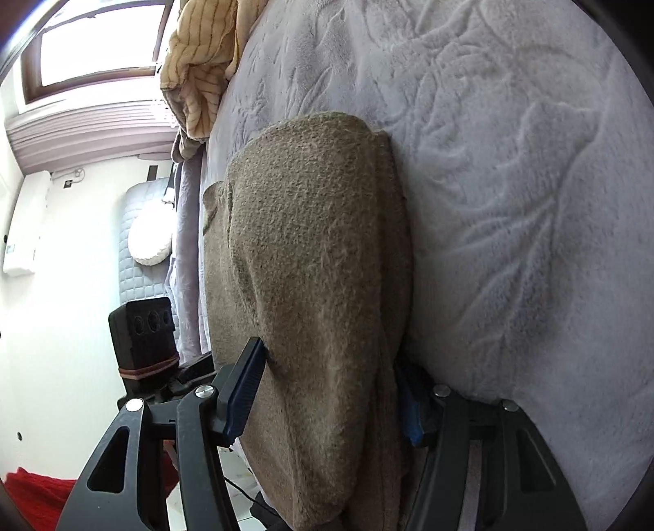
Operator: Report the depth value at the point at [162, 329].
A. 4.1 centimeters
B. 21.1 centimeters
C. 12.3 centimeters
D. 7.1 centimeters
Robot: B. 21.1 centimeters
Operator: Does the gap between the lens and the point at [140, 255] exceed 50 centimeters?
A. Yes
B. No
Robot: A. Yes
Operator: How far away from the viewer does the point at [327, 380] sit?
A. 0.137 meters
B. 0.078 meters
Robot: B. 0.078 meters
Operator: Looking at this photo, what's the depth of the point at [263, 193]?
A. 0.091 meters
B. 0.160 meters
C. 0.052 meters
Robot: A. 0.091 meters
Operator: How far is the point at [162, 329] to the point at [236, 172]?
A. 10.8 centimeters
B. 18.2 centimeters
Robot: B. 18.2 centimeters
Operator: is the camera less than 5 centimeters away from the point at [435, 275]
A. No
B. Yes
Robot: A. No
